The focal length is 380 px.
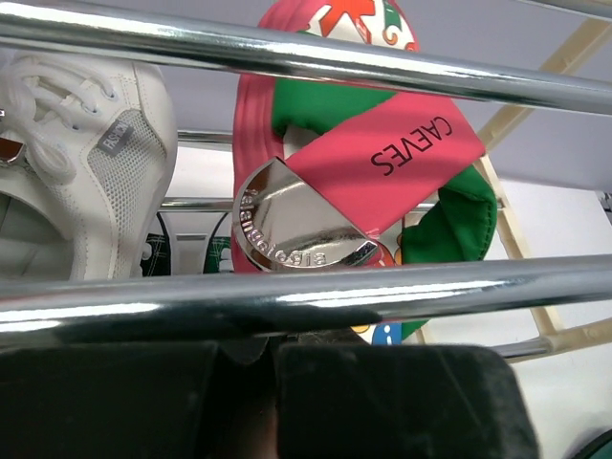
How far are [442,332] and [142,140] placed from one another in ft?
1.328

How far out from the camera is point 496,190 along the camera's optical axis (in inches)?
12.22

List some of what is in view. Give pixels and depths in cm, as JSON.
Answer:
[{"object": "shoe shelf", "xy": [287, 53], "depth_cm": 8.2}]

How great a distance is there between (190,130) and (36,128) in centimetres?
33.9

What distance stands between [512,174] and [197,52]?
662 millimetres

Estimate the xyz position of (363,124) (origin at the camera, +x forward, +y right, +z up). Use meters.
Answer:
(0.140, 0.021, 0.041)

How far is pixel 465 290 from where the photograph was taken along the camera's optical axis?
0.067 m

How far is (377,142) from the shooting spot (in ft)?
0.454

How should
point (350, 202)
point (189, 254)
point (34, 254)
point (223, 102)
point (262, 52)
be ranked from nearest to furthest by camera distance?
1. point (262, 52)
2. point (350, 202)
3. point (34, 254)
4. point (189, 254)
5. point (223, 102)

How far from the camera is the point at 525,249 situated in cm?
29.1

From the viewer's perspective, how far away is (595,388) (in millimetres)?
484

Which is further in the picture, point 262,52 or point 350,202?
point 350,202

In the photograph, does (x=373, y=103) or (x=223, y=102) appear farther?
(x=223, y=102)

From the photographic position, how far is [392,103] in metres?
0.148

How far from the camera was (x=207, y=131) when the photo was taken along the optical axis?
1.563 ft

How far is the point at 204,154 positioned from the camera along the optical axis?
1.580ft

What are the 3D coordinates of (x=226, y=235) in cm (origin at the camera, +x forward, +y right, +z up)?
(36.5, -8.1, -0.1)
